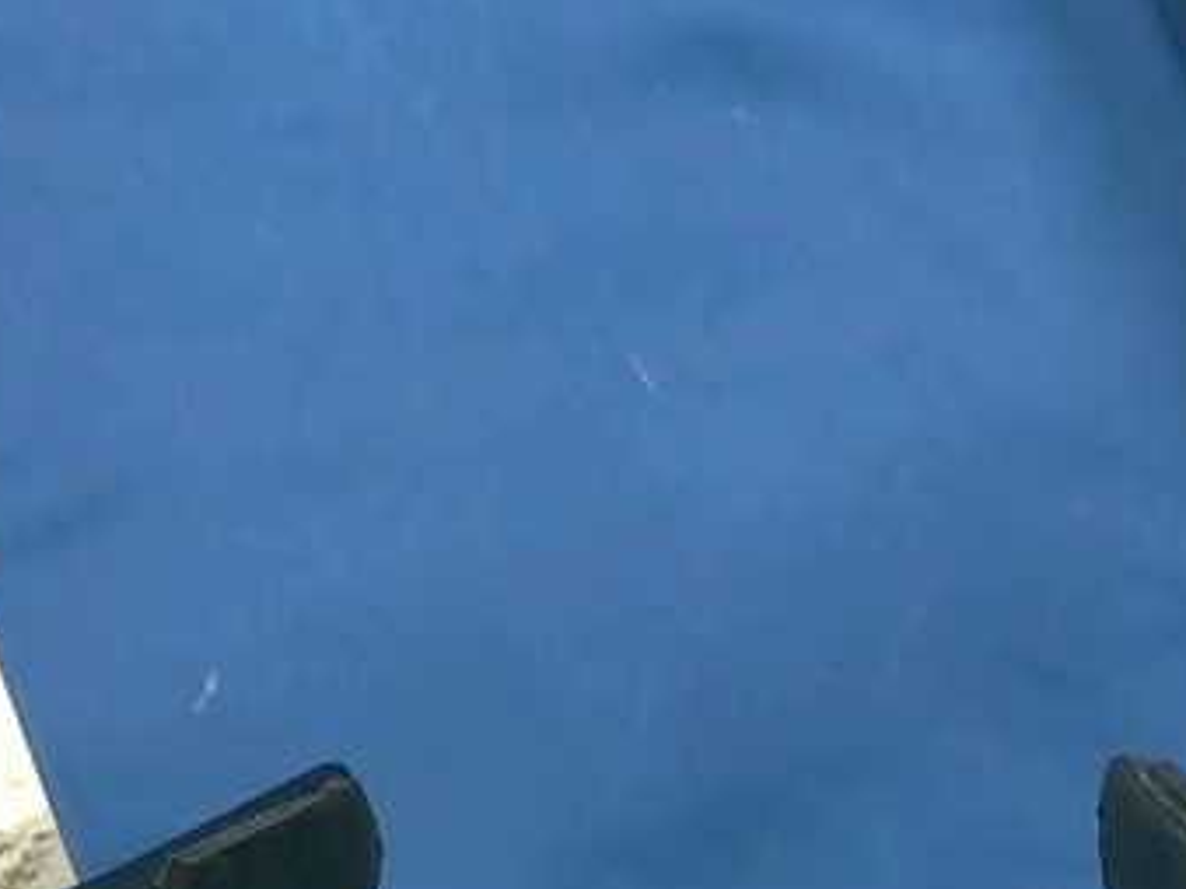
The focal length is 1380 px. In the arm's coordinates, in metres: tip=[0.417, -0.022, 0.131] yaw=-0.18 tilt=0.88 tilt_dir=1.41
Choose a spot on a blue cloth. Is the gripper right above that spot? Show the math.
Blue cloth: pixel (572, 299)
Spot straight below the gripper: (772, 723)
Gap right in the image ≈ -0.037 m
Gap up in the image ≈ 0.079 m
Image right, in the arm's axes = (cos(yaw), sin(yaw)) = (cos(-0.18), sin(-0.18)) = (0.984, -0.179)
Image up, in the arm's axes = (-sin(yaw), cos(yaw)) = (0.179, 0.984)
Move = gap right × image right + gap up × image up = -0.037 × (0.984, -0.179) + 0.079 × (0.179, 0.984) = (-0.022, 0.084) m
New position = tip + move = (0.417, -0.022) + (-0.022, 0.084) = (0.395, 0.062) m
Distance to move = √((-0.022)² + 0.084²) = 0.087 m
Lined up (within 0.02 m)? 0.087 ≥ 0.02, so no
